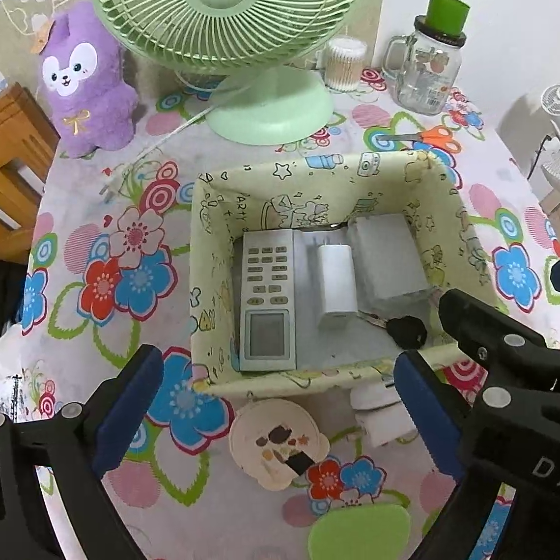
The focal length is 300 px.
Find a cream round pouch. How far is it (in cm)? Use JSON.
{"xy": [274, 441], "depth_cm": 21.4}
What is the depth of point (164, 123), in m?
0.373
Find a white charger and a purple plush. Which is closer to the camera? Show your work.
White charger: at (338, 285), depth: about 22.0 cm
Purple plush: at (86, 78), depth: about 26.0 cm
Comparison: 22.0 < 26.0
Closer: white charger
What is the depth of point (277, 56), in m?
0.223
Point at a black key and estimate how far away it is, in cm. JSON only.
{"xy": [407, 331], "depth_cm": 23.9}
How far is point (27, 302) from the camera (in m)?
0.275
